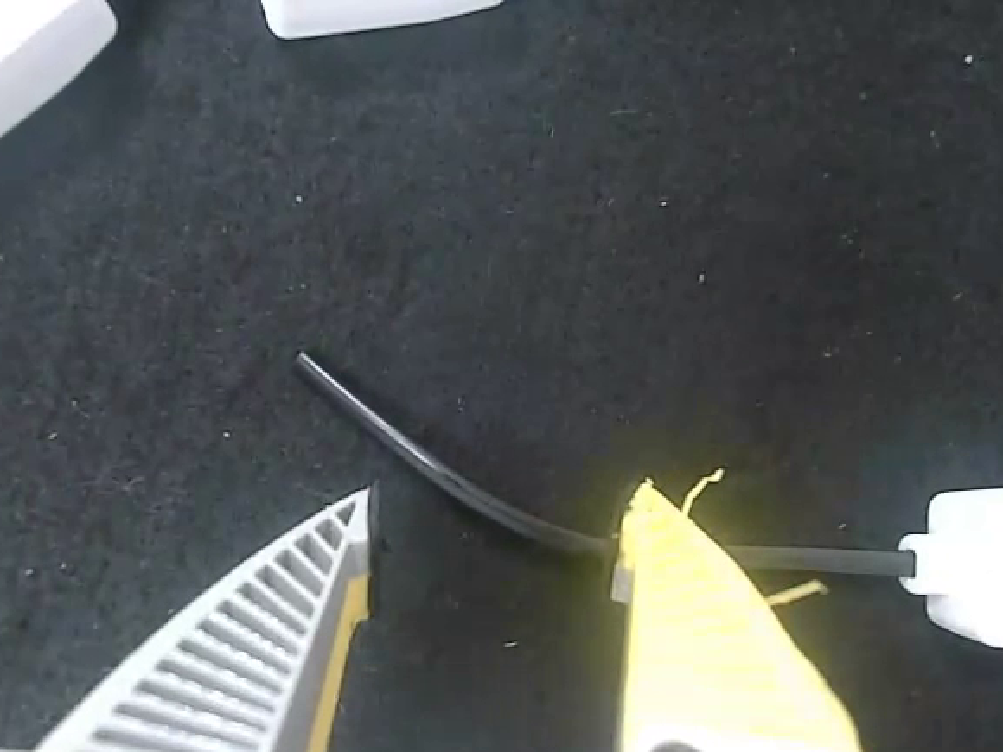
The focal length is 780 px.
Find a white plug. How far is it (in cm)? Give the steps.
Position in the image: (969, 557)
Edge pixels: (962, 491), (962, 635)
Apparent size = 635 - 491 = 144 px
Real size: about 2.7 cm
Depth = focal length * real size / apparent size = 780 * 2.7 / 144 = 14.6 cm
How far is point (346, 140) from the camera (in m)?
0.164
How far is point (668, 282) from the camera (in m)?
0.166
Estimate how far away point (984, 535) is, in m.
0.150
